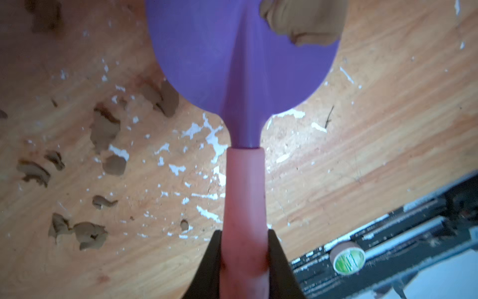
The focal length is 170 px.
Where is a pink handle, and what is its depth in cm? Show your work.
Pixel: (244, 246)
Edge pixels: (223, 223), (266, 223)
Span in pixels = 266 - 223 = 43 px
True span: about 1.8 cm
Distance from the camera = focal length * true span / span in pixels = 170 * 1.8 / 43 = 7.1 cm
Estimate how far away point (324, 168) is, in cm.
18.7
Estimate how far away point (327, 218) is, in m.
0.211
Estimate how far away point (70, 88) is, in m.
0.144
